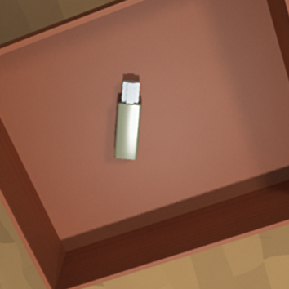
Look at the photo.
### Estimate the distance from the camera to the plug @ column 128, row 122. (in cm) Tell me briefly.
Approximately 36.2 cm.

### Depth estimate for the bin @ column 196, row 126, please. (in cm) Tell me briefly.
The bin @ column 196, row 126 sits about 37.6 cm away.

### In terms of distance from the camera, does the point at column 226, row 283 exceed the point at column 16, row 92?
Yes.

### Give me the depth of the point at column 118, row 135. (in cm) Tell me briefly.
Somewhere near 36.5 cm.

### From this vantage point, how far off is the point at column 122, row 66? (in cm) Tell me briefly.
36.1 cm.

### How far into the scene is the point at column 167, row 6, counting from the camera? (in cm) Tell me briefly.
34.7 cm.

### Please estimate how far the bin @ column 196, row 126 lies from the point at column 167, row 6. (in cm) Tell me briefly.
About 9.0 cm, straight-line.

